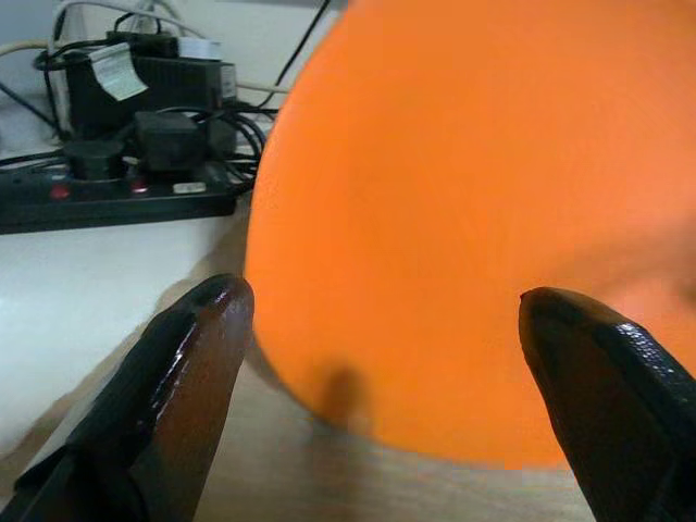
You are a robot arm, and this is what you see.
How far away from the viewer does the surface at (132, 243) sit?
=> around 31.3 centimeters
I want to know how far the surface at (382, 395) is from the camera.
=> around 16.4 centimeters
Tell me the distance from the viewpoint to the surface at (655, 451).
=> around 6.1 centimeters
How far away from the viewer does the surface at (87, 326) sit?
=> around 21.7 centimeters
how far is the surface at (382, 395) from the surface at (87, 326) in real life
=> around 15.3 centimeters
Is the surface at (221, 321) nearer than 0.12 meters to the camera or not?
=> yes
